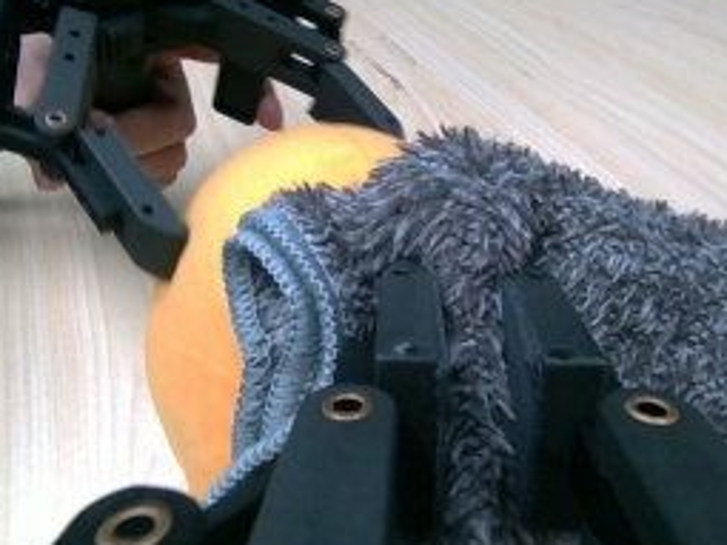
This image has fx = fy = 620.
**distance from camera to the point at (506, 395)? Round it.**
That's 3 inches.

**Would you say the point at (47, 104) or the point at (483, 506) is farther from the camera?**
It would be the point at (47, 104).

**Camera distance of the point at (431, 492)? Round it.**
It's 3 inches away.

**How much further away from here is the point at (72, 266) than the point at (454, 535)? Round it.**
About 9 inches.

